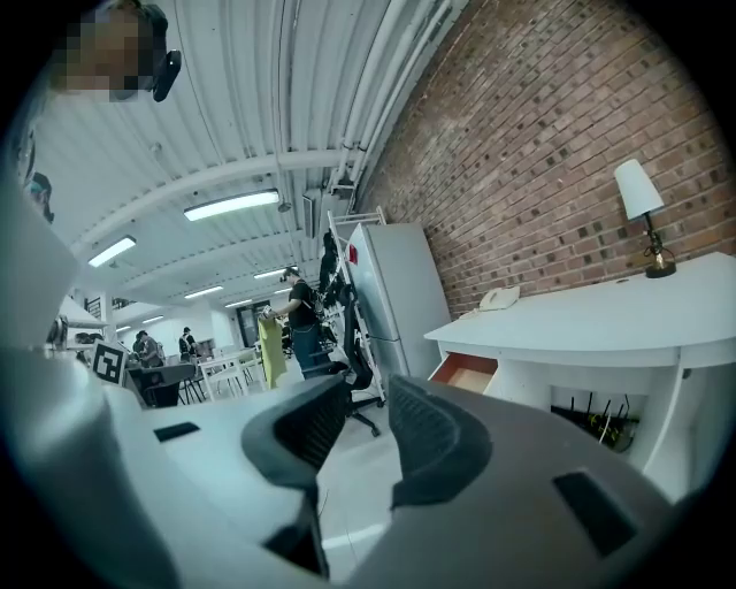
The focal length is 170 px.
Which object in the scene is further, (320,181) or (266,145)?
(320,181)

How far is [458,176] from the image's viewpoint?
94.6 centimetres

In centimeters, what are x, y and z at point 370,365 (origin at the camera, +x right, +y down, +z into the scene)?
(4.5, 68.8, 157.7)

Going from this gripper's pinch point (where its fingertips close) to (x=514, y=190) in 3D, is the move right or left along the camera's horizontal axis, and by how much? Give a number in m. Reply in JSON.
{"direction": "right", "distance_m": 0.780}

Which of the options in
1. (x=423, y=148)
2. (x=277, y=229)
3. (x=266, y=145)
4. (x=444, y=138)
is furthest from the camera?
(x=277, y=229)

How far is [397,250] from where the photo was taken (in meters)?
1.22

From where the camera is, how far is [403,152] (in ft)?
4.35

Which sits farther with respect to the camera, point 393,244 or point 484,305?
point 393,244

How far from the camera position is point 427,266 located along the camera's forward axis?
4.218 feet

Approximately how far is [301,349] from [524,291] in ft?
6.58

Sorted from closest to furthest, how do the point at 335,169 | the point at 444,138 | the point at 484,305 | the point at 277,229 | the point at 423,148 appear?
the point at 484,305 < the point at 444,138 < the point at 423,148 < the point at 335,169 < the point at 277,229

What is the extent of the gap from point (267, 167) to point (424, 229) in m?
1.79

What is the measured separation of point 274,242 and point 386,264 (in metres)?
3.13

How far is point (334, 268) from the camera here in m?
2.26

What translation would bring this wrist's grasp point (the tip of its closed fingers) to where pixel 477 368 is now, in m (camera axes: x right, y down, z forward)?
(0.492, 0.278, 0.539)

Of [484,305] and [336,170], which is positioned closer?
[484,305]

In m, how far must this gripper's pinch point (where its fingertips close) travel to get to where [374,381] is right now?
1.93

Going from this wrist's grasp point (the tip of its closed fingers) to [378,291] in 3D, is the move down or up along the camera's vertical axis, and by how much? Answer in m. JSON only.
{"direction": "up", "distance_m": 0.060}

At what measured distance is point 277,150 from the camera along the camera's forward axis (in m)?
1.49

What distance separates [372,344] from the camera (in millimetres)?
1542

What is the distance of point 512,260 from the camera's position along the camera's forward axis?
31.40 inches

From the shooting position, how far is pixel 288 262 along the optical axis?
447.2cm

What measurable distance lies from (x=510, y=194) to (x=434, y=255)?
2.467 ft

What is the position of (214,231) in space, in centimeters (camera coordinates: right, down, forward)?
(-267.9, -107.8, 240.8)

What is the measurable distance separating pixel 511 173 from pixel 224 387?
5110 mm

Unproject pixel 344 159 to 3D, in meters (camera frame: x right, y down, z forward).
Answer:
(-0.227, -1.400, 1.558)

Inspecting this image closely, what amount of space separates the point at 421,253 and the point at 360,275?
506 mm
